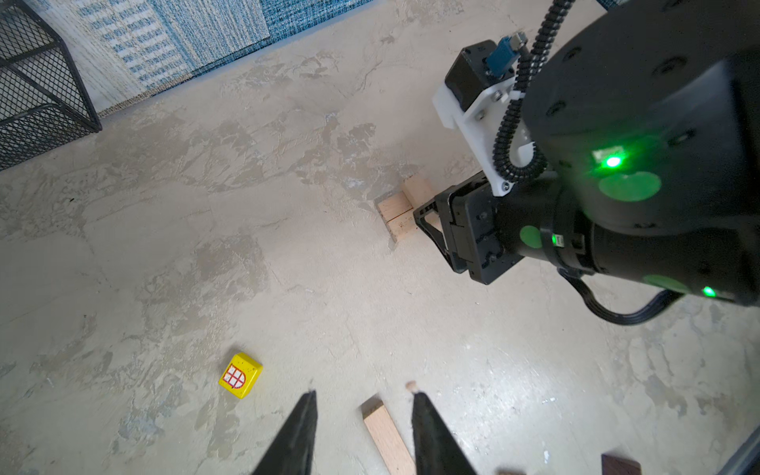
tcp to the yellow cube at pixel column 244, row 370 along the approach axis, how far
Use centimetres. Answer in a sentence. In the gripper's forward direction, the gap from the tips to the yellow cube at pixel column 244, row 370 measures 12.1 cm.
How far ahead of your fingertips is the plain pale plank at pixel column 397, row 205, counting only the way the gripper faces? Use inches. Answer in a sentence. Along the tool axis, the plain pale plank at pixel column 397, row 205 sits beyond the tool tip by 9.7 in.
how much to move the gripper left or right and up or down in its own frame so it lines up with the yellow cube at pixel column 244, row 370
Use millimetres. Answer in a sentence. Move the gripper 120 mm to the left and 152 mm down.
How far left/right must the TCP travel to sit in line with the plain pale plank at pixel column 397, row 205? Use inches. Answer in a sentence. Laterally, the plain pale plank at pixel column 397, row 205 lies away from the gripper tips by 1.7 in to the right.
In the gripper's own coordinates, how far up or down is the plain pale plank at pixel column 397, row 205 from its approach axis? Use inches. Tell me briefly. It's 1.4 in down in the gripper's frame.
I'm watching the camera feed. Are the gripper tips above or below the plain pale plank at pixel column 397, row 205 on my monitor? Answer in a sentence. The gripper tips appear below the plain pale plank at pixel column 397, row 205 in the photo.
